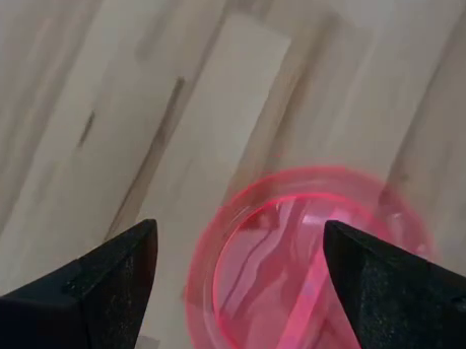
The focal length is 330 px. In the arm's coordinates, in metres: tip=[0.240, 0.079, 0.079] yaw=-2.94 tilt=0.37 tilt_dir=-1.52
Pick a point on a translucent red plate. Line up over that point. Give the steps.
Translucent red plate: at (302, 263)
Where the gripper would land: (226, 214)
Error right in the image ≈ 0.048 m
Error up in the image ≈ -0.031 m
Image right, in the arm's axes = (cos(yaw), sin(yaw)) = (cos(-2.94), sin(-2.94)) = (-0.980, -0.200)
Image up, in the arm's axes = (-sin(yaw), cos(yaw)) = (0.200, -0.980)
Move = error right * image right + error up * image up = 0.048 * (-0.980, -0.200) + (-0.031) * (0.200, -0.980) = (-0.053, 0.021) m
Target = tip + move = (0.240, 0.079) + (-0.053, 0.021) = (0.187, 0.100) m
Length of the move = sqrt((-0.053)^2 + 0.021^2) = 0.057 m
Lined up to begin with (within 0.02 m)? 0.057 >= 0.02, so no
